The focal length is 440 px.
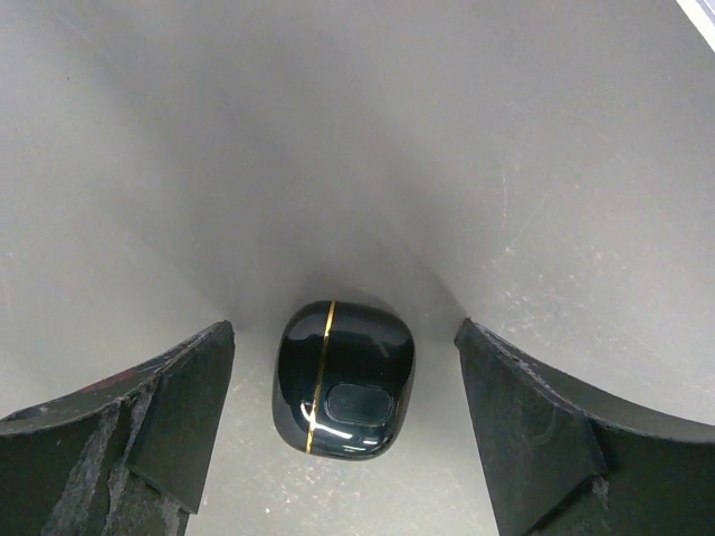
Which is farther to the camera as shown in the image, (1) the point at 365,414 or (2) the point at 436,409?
(2) the point at 436,409

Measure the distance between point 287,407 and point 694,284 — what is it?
0.137 meters

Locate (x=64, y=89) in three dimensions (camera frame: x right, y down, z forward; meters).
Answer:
(-0.091, -0.057, 0.135)

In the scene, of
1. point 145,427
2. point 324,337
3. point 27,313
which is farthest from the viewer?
point 27,313

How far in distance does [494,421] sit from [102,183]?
0.139 metres

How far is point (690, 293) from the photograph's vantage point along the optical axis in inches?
5.59

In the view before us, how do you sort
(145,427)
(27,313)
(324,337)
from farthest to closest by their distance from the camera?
1. (27,313)
2. (324,337)
3. (145,427)

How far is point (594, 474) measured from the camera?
0.065 m

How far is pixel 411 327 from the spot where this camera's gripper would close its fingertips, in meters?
0.022

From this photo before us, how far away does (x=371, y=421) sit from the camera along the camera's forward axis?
13.5cm

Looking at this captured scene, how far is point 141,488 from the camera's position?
8.3 centimetres

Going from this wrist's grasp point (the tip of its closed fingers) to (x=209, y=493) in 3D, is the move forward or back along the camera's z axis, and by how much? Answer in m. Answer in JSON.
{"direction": "forward", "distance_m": 0.021}

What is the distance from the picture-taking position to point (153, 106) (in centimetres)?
13.5

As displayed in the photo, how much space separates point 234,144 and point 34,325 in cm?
9.9

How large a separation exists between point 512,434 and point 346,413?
0.053 metres

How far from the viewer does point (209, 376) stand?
12.2 centimetres

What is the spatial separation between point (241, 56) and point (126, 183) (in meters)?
0.055

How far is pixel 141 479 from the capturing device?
0.271ft

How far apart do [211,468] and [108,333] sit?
0.064 m

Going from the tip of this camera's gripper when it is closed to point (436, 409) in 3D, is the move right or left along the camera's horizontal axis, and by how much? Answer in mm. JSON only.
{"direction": "right", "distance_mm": 32}

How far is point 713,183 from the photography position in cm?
13.3

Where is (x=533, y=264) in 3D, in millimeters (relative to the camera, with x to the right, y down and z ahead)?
(57, -2, 142)

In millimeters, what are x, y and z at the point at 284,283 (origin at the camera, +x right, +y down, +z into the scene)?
(-24, 4, 147)

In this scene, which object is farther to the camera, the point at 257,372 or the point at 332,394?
the point at 257,372

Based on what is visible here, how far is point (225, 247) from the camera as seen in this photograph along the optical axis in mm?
145

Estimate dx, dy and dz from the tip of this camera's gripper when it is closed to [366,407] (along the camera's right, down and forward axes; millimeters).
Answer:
(7, 21, -15)
